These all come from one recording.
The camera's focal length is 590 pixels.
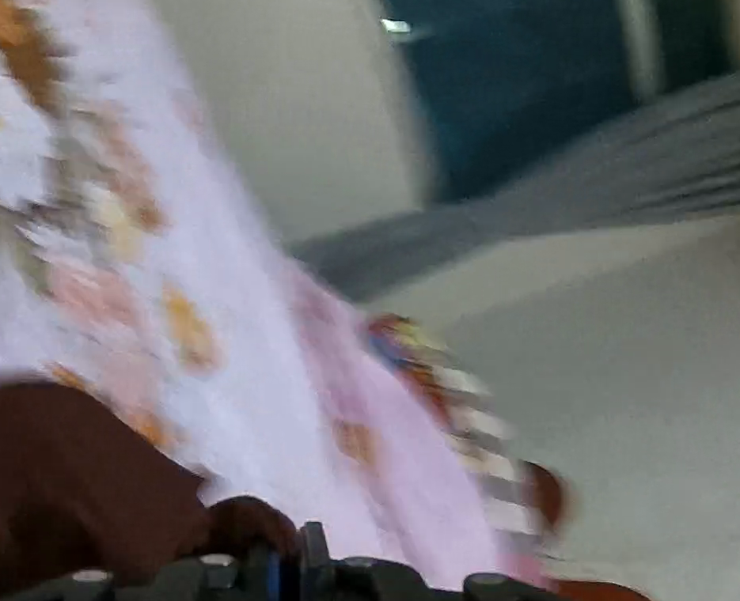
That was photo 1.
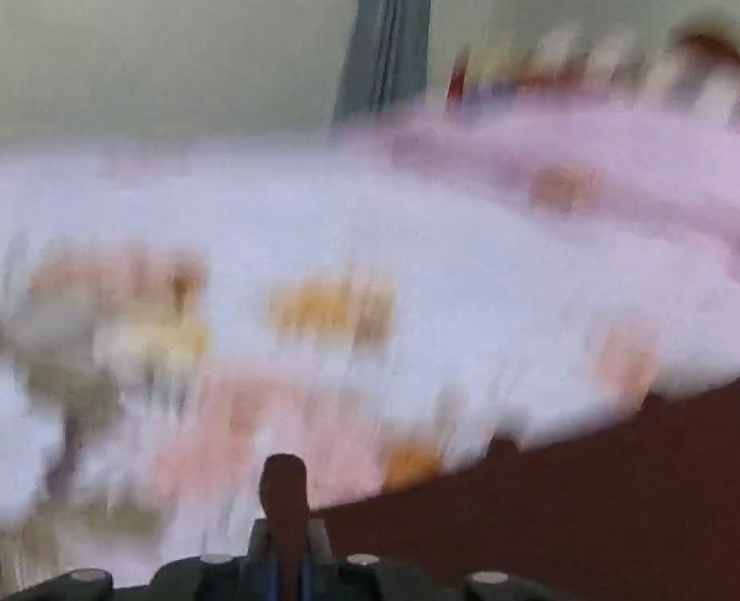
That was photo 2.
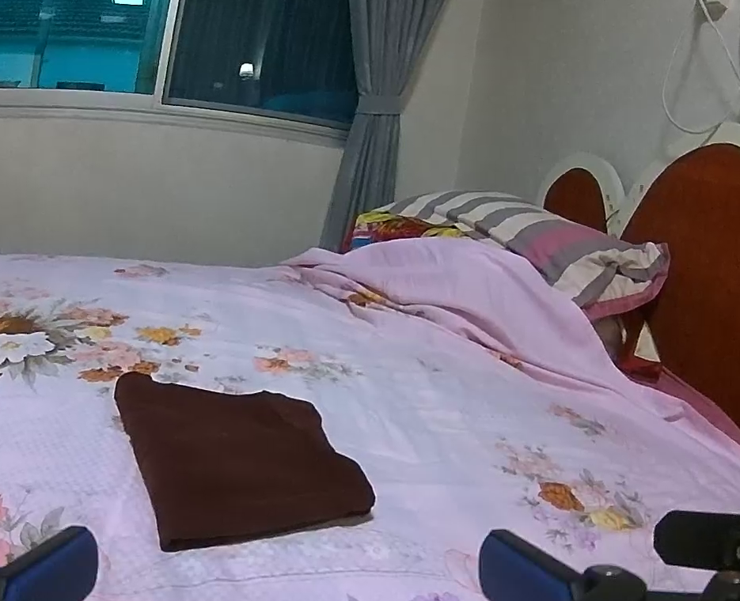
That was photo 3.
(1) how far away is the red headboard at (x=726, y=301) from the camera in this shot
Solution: 1.11 m
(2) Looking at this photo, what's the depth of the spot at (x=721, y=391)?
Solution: 1.09 m
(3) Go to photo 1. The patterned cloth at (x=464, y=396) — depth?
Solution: 1.17 m
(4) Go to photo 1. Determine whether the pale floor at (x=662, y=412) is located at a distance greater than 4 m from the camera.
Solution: No
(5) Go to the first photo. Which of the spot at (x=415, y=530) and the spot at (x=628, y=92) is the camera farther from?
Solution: The spot at (x=628, y=92)
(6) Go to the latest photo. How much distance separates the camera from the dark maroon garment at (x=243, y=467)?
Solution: 0.55 m
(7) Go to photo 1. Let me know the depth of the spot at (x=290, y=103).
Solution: 1.61 m
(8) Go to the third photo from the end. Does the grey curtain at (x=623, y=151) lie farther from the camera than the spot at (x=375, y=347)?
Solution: Yes
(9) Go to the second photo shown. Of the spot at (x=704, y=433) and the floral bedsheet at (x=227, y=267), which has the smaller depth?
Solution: The spot at (x=704, y=433)
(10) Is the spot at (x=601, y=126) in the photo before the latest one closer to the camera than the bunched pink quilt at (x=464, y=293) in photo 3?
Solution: Yes
